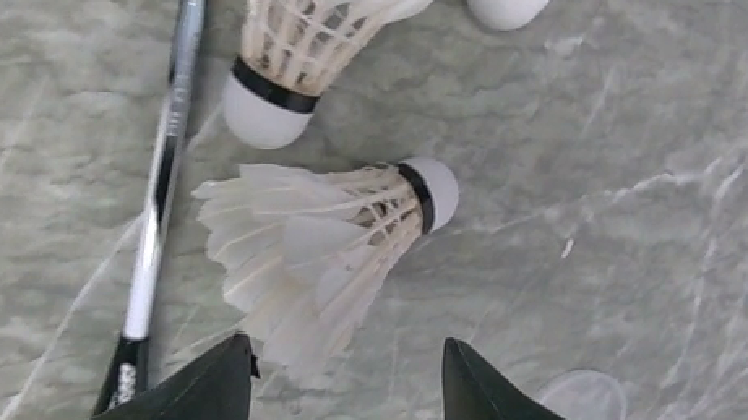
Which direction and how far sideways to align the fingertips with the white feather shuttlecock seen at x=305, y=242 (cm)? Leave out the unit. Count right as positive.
-1.2
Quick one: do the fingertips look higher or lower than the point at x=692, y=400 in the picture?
higher
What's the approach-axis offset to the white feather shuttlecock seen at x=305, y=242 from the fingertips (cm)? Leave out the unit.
3.9
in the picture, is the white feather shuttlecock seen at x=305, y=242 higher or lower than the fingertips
higher
